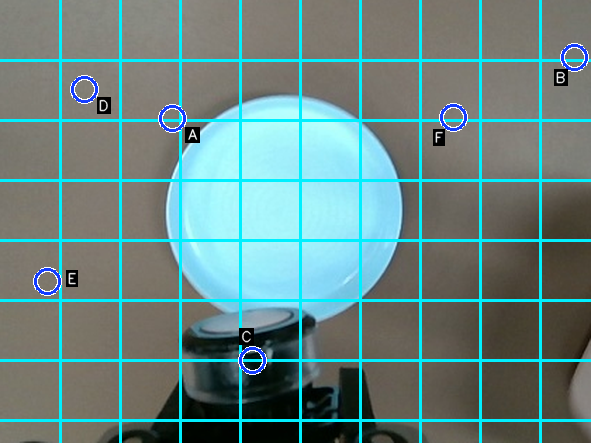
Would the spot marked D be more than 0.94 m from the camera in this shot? no
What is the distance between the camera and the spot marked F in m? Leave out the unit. 0.438
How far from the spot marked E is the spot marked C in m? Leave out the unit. 0.379
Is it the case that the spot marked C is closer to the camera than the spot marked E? yes
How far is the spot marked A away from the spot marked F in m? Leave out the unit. 0.225
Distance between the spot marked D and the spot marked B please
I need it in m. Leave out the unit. 0.388
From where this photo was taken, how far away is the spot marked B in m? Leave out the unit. 0.431
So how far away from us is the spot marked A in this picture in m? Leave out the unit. 0.426
